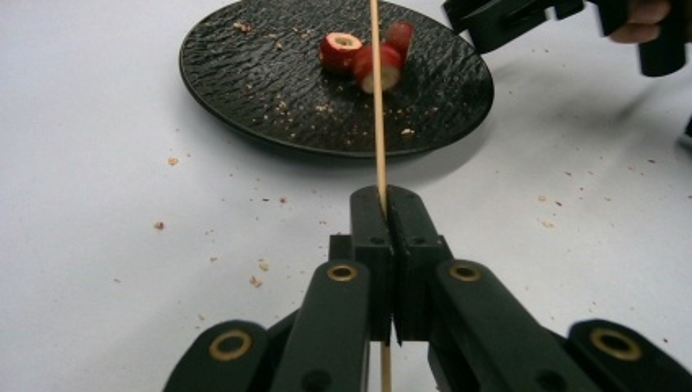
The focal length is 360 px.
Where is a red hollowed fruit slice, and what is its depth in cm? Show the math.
Position in the image: (340, 44)
Edges: (320, 44), (353, 58)
Apparent size = √((353 - 320)² + (58 - 44)²) = 36 px
Real size ≈ 2.5 cm
Depth = focal length × real size / apparent size = 360 × 2.5 / 36 = 25.0 cm
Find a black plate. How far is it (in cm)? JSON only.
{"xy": [255, 77], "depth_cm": 22.9}
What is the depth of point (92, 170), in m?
0.179
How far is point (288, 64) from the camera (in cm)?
24.8
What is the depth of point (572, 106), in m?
0.274
